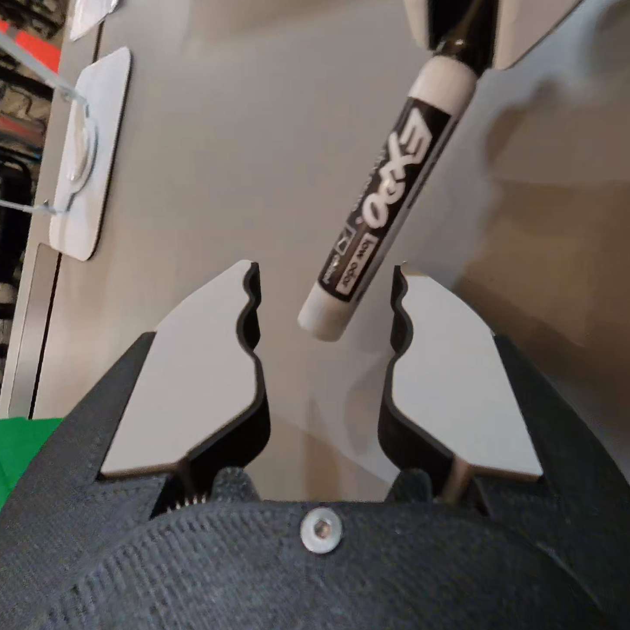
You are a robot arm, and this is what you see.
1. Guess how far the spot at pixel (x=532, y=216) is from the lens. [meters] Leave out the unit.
0.117
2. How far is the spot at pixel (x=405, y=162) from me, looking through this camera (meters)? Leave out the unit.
0.096
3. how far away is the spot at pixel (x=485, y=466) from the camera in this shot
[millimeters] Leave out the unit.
63
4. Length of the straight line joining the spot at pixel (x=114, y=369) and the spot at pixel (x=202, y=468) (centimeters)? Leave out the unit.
3.5
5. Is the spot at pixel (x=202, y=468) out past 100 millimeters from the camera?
No.
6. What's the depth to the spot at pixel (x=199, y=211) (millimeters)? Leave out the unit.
251
